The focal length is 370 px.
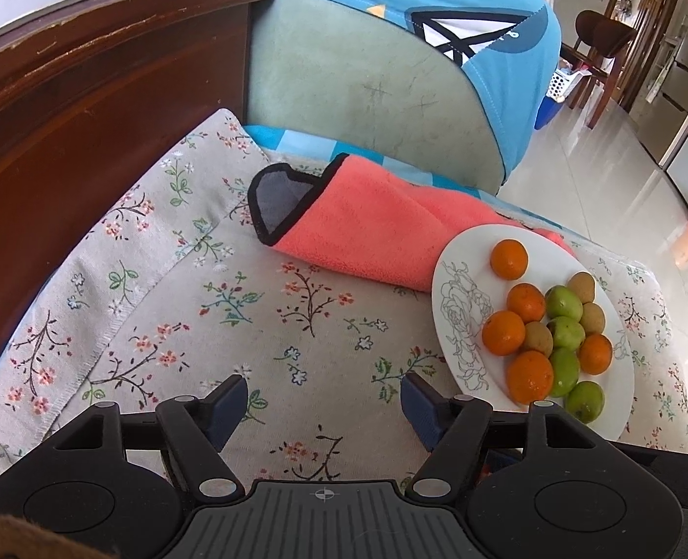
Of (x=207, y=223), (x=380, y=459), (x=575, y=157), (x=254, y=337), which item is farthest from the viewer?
(x=575, y=157)

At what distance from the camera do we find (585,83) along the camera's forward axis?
1917 millimetres

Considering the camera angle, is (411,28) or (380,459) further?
(411,28)

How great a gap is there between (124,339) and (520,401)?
0.831 feet

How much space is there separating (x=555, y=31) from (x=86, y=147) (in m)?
0.407

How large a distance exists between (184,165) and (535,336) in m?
0.290

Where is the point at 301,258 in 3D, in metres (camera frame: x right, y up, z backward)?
(-0.029, 0.014, -0.247)

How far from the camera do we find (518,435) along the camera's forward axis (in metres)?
0.081

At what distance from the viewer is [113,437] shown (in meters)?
0.069

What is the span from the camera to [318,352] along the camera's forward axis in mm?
217

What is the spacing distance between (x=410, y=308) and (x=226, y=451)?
0.153 m

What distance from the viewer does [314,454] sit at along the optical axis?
0.178m

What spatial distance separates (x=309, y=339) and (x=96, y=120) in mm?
201

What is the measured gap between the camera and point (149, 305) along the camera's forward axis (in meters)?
0.217

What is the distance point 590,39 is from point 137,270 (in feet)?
9.523

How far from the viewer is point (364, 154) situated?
0.386 m

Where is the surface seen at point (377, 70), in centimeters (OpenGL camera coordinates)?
(3.6, 21.5, -33.0)

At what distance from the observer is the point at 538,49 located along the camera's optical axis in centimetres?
26.0

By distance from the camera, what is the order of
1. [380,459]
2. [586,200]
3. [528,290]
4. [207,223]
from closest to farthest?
[380,459]
[528,290]
[207,223]
[586,200]

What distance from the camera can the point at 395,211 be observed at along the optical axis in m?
0.275

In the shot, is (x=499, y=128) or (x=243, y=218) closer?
(x=243, y=218)

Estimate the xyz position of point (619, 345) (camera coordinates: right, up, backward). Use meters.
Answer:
(0.246, -0.055, -0.253)

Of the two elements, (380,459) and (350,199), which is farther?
(350,199)
